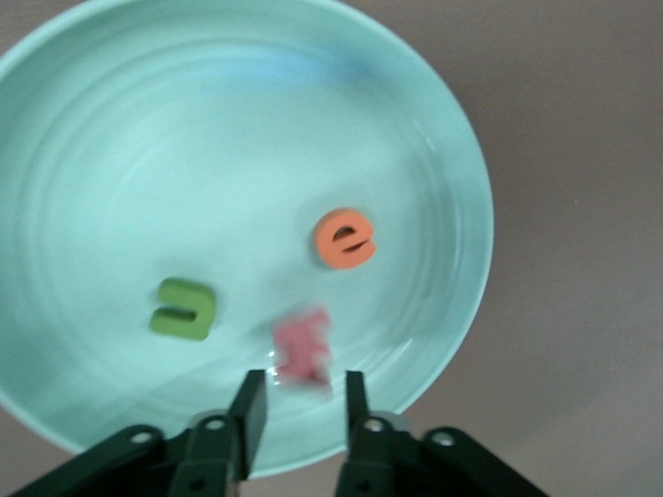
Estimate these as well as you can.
**Which of the spot at <408, 307> and the spot at <91, 36> is at the greater distance from the camera?**
spot at <408, 307>

**Which of the spot at <547, 29> and the spot at <89, 460> is at the greater distance from the camera?**
spot at <547, 29>

**Which of the spot at <626, 227> and the spot at <62, 76> is at the greater distance from the camera?**
spot at <626, 227>

**the depth at the spot at <611, 183>, in cm? Digits only.**
20.4

**What is the distance between the spot at <89, 460> and the spot at <408, 307>, measured point to point, in cm? Digits only.**
13.4

